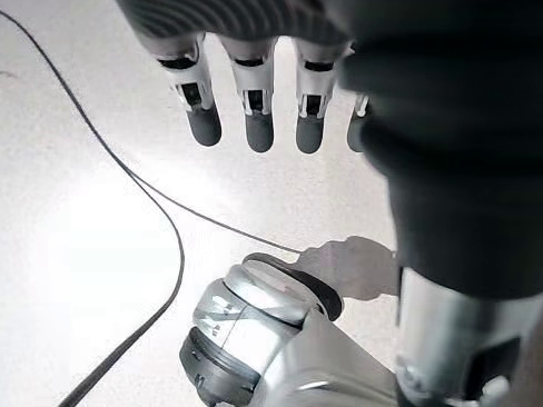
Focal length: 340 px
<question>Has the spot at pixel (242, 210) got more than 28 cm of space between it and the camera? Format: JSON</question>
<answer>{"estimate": true}</answer>
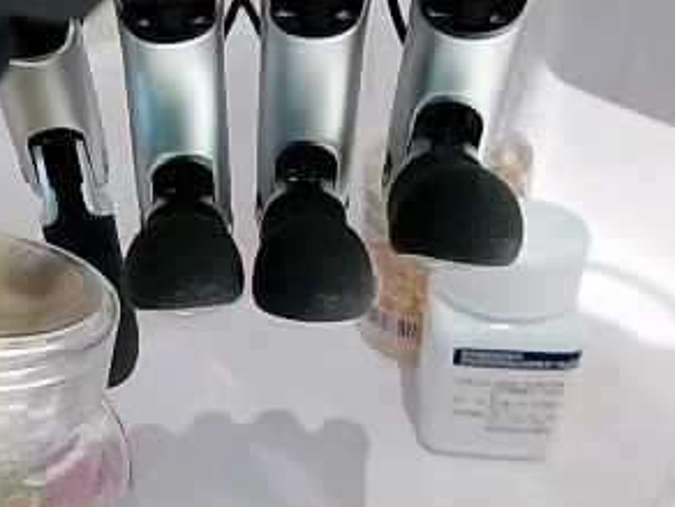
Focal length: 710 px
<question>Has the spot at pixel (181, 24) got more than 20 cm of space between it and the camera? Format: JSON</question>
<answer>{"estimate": false}</answer>
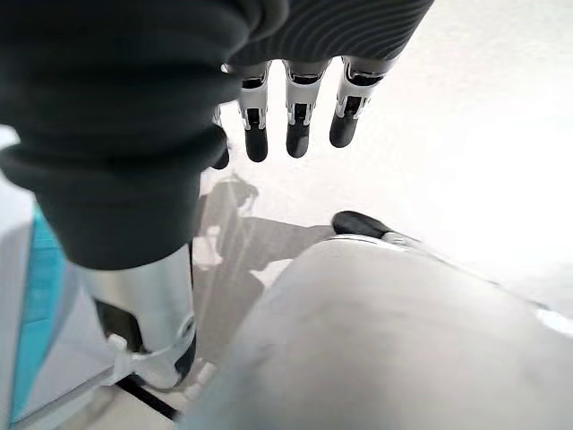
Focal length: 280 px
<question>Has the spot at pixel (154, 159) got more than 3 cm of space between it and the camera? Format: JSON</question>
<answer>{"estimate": true}</answer>
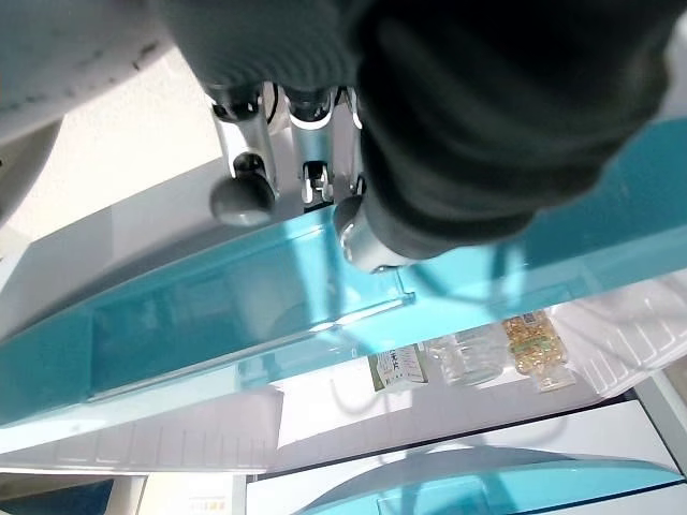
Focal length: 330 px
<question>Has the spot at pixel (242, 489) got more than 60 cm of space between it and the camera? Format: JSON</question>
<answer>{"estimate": false}</answer>
